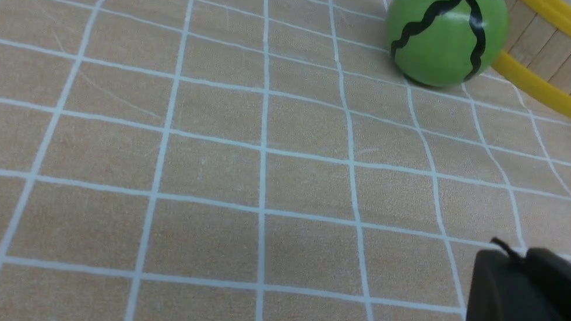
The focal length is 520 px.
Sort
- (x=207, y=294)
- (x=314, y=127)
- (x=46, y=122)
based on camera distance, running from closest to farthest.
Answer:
(x=207, y=294) → (x=46, y=122) → (x=314, y=127)

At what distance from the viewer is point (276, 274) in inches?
8.92

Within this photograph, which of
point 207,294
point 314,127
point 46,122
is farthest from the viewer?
point 314,127

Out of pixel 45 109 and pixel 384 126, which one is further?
pixel 384 126

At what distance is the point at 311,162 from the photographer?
0.902ft

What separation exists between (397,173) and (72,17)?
19.9 centimetres

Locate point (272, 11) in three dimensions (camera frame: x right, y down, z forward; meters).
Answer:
(-0.009, -0.103, 0.363)

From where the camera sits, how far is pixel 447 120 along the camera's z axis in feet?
1.095

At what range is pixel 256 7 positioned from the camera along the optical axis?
36.1 centimetres

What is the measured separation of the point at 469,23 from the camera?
0.991 feet

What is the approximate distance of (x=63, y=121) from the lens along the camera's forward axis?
0.248m

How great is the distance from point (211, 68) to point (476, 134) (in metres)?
0.172

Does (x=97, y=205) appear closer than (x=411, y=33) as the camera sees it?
Yes

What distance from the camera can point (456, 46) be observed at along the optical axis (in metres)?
0.309

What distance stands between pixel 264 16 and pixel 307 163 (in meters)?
0.131

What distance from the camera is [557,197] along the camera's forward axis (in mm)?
311

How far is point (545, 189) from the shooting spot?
12.38 inches

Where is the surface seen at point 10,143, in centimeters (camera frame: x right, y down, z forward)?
(-11.7, -0.8, 23.3)

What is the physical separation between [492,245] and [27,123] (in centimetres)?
23.4

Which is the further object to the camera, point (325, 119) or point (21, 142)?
point (325, 119)

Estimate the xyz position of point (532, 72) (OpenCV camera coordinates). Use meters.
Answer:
(0.181, -0.065, 0.380)

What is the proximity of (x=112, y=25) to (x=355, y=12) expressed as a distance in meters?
0.179

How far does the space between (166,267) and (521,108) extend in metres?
0.278
